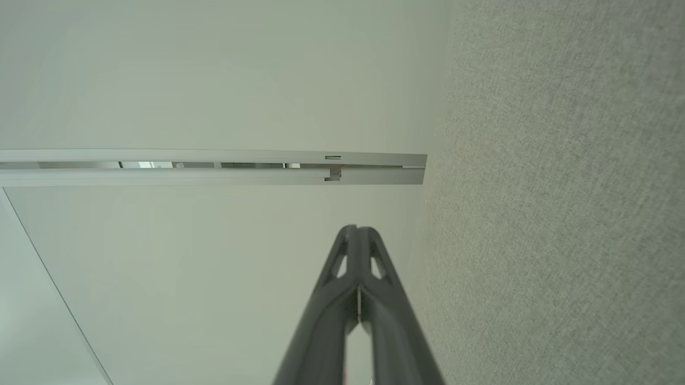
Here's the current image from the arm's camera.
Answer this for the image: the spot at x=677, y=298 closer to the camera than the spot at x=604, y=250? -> Yes
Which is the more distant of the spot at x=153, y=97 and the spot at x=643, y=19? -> The spot at x=153, y=97
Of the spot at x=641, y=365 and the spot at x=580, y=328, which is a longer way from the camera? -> The spot at x=580, y=328
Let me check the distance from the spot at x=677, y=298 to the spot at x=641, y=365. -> 34 mm
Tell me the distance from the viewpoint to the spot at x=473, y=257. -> 269 mm
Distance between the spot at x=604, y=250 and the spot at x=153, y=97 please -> 712 mm
